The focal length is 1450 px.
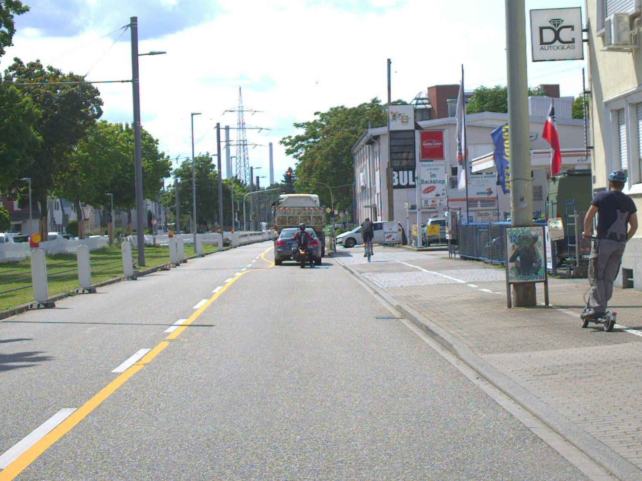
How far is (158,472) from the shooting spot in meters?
8.75

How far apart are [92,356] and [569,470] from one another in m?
9.18

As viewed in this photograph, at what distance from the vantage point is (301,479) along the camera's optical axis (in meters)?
8.44

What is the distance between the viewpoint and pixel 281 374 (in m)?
14.6

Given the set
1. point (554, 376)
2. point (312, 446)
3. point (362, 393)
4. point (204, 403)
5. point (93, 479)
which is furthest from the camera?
point (554, 376)

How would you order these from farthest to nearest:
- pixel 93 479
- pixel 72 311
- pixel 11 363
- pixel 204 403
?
pixel 72 311 > pixel 11 363 > pixel 204 403 > pixel 93 479

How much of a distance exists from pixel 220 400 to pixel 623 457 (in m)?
4.29

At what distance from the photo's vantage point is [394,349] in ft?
58.4

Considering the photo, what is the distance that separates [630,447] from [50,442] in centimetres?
400

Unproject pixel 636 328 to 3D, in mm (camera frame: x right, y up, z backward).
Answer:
(3871, -1071, -17839)

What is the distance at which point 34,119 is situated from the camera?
241 feet

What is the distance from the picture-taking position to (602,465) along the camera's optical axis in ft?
29.5

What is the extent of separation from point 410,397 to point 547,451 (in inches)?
125

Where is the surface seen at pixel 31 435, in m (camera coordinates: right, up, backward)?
(-2.06, -1.38, -10.32)

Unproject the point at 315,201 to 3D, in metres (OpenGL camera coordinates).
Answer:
(-0.28, 2.01, -75.66)

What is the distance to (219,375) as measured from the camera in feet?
47.5

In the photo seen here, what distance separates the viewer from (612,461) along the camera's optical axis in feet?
29.1

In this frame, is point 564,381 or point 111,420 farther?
point 564,381

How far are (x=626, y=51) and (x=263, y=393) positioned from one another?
46.1 feet

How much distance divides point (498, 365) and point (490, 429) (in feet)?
14.7

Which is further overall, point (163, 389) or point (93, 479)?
point (163, 389)

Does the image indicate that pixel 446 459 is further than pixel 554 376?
No

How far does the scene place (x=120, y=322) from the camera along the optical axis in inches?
907
